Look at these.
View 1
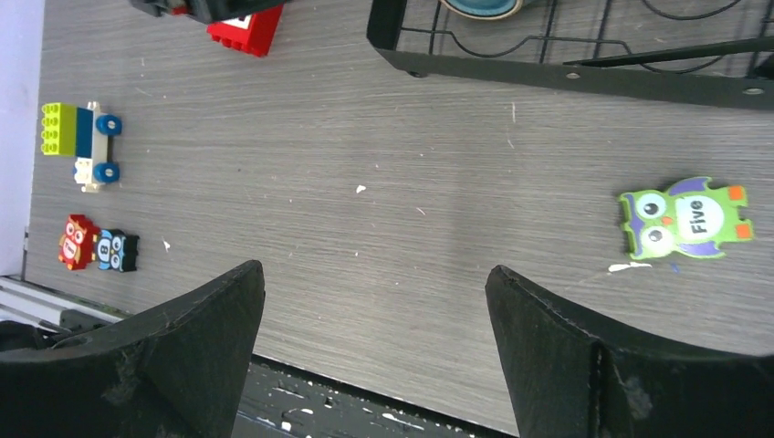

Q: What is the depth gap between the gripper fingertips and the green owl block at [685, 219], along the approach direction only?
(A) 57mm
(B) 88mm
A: B
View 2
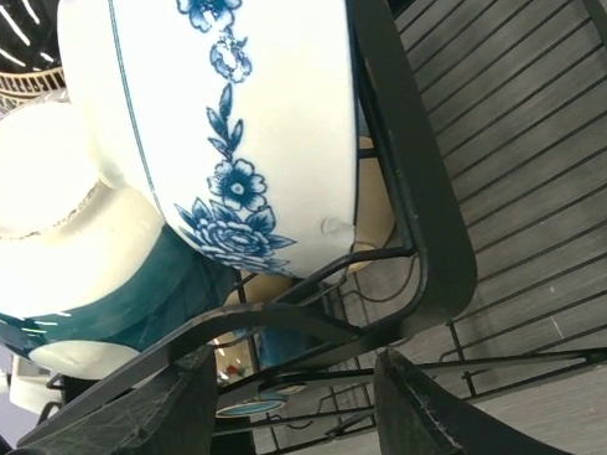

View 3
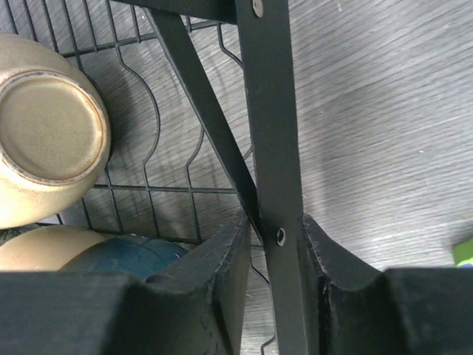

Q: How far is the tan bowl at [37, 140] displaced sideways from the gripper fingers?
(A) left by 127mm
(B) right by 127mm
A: A
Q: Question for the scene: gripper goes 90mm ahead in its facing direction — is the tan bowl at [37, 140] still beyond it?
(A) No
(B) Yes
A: A
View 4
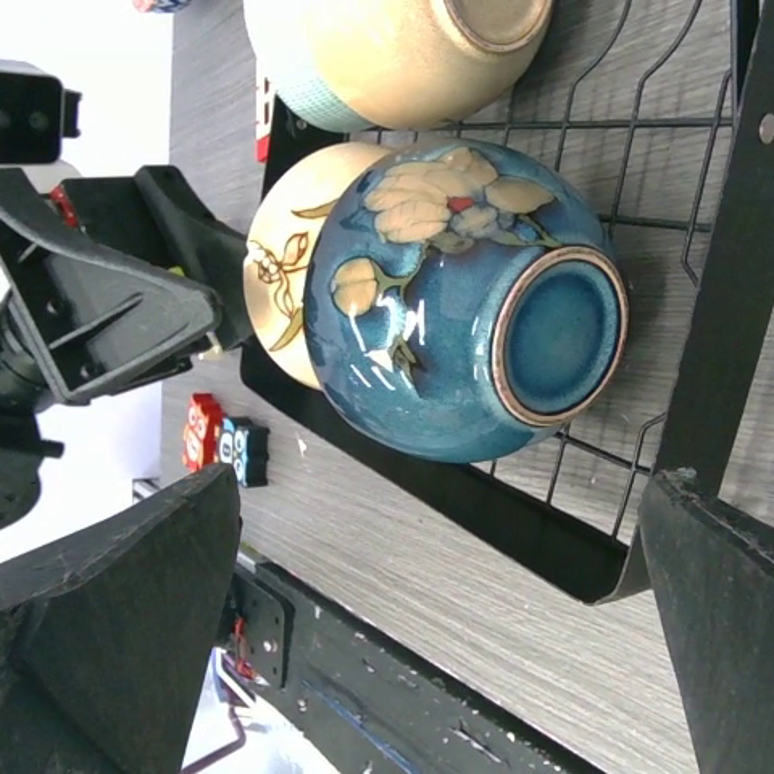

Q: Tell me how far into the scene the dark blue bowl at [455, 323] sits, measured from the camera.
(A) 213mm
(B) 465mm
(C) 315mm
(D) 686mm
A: A
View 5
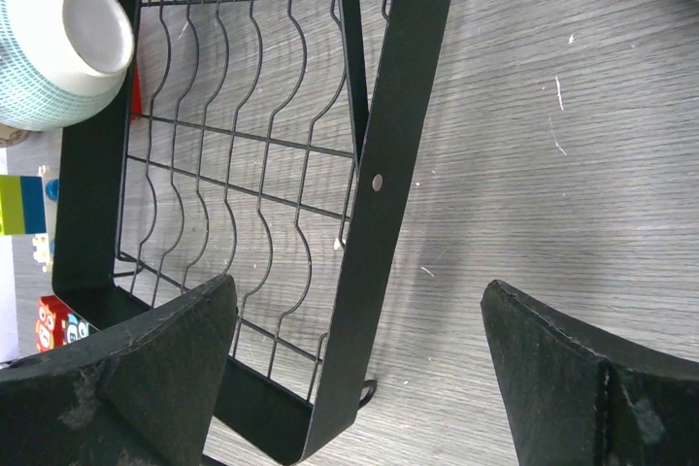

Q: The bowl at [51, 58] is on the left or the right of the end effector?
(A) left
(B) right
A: A
